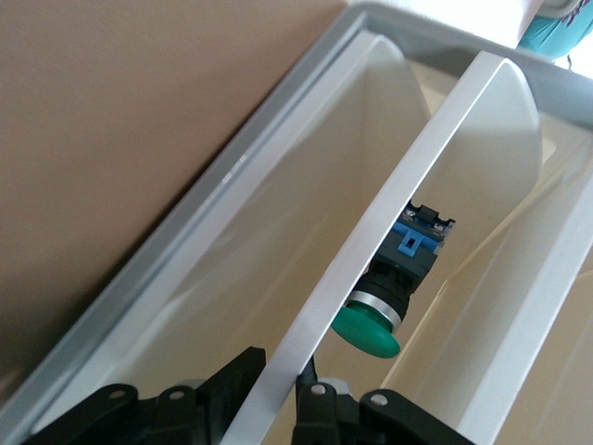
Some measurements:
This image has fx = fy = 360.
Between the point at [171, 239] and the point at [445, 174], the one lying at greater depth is the point at [445, 174].
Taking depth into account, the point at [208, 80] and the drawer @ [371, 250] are 95 mm apart.
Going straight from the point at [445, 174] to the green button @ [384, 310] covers 119 mm.
